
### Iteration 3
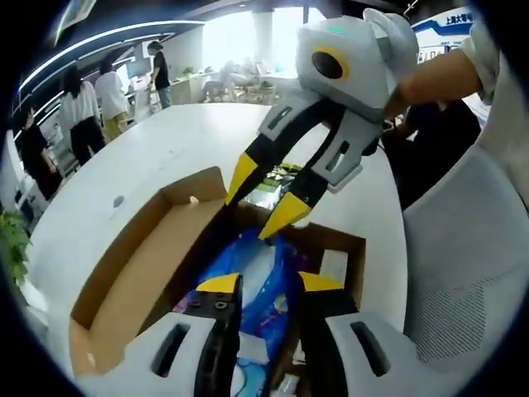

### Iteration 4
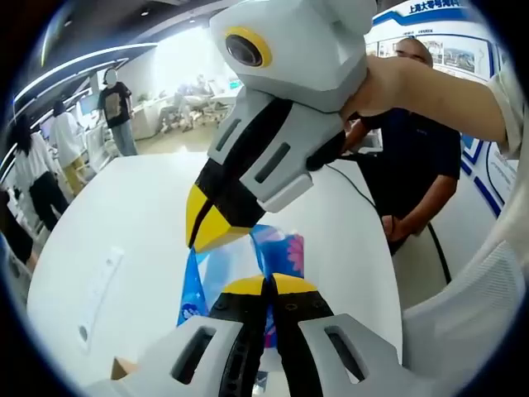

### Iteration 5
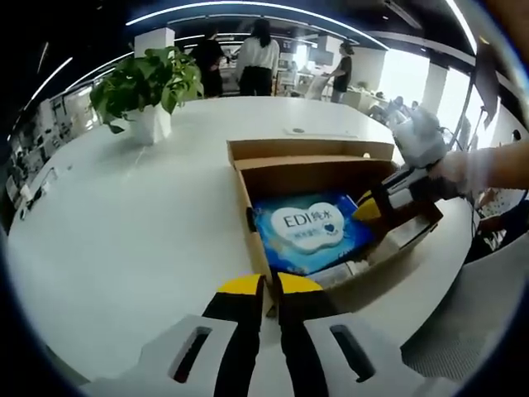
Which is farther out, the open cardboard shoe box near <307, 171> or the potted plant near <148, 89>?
the potted plant

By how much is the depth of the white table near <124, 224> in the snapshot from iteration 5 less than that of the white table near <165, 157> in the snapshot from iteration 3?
19.6 centimetres

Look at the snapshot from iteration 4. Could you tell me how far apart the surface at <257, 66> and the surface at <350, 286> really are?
around 30.8 centimetres

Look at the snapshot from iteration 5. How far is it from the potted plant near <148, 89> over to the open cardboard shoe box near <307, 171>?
around 43.1 centimetres

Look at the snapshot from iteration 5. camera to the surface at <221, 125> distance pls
around 53.7 centimetres

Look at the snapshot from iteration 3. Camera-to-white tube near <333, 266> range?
around 15.5 centimetres

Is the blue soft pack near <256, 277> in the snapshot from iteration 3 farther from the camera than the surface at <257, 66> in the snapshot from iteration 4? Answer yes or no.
yes

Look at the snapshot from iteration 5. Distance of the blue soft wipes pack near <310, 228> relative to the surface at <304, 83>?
around 426.1 centimetres

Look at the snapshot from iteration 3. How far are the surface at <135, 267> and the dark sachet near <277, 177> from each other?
around 29.6 centimetres

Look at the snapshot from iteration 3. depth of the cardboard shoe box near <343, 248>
around 16.4 centimetres

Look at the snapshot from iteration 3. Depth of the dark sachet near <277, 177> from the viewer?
around 34.6 centimetres

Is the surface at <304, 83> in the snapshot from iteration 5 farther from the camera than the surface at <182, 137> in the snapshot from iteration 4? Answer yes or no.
yes

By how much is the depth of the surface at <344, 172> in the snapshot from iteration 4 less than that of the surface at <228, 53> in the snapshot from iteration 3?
274.1 centimetres

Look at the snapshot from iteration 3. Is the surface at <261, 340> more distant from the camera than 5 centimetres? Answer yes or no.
yes

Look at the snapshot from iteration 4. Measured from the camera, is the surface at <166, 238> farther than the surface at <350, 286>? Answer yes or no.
yes

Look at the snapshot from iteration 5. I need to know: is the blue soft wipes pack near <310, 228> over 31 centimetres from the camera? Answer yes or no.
no

